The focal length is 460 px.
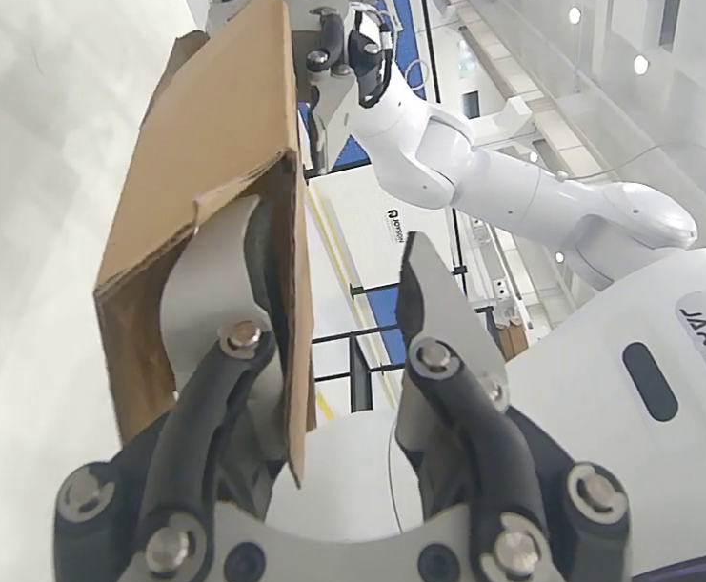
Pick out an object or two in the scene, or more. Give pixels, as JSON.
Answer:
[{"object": "carton", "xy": [199, 161]}]

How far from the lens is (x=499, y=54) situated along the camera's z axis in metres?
6.311

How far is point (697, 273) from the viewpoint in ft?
1.325

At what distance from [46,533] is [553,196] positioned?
565 millimetres

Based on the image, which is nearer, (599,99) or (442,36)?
(599,99)

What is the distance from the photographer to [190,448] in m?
0.073

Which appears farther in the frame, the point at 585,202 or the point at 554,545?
the point at 585,202

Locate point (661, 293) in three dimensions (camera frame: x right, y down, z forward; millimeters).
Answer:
(272, 3, 398)

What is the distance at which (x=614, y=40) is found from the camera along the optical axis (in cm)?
491.9

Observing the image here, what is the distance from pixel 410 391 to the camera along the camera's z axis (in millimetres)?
90

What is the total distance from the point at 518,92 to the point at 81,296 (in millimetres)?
6973

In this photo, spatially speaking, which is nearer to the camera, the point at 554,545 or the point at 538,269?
the point at 554,545

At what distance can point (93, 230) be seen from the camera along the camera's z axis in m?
0.336

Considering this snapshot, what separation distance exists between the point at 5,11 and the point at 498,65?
713.3 centimetres

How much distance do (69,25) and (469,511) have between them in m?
0.429

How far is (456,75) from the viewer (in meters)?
6.303

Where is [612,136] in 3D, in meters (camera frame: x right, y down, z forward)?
(3.168, -1.871, 5.358)

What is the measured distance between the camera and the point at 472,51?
631.0 centimetres
